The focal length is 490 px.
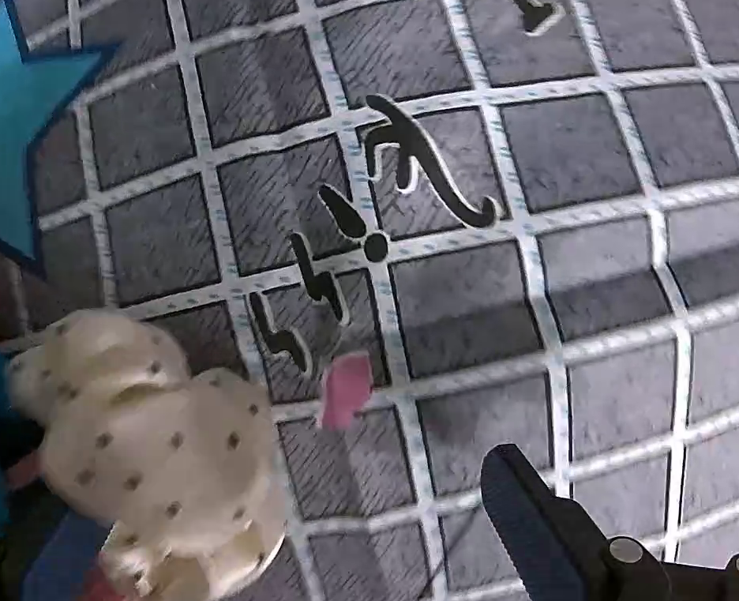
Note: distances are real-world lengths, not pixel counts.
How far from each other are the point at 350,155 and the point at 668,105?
102mm

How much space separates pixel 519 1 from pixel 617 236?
75 millimetres

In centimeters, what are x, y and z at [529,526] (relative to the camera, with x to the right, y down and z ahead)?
(3.3, 4.3, 8.5)

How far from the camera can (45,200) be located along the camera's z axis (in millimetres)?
135

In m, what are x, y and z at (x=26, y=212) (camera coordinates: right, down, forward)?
(-0.117, -0.032, 0.136)

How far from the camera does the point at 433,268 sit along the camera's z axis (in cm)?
12.9

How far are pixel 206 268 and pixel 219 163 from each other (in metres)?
0.031

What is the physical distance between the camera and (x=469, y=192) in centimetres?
12.8

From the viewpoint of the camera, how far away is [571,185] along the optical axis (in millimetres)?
126

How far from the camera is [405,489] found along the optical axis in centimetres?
13.4

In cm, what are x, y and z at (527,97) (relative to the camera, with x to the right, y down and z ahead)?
(4.6, -5.7, 12.5)

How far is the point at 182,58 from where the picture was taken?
129mm

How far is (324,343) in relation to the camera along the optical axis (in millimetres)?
132

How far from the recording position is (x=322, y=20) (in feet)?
0.415

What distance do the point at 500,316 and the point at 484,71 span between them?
69 millimetres

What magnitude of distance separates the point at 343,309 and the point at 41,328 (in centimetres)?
10.4

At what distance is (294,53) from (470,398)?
4.32 inches

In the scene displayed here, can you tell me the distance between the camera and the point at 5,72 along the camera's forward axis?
0.133 m
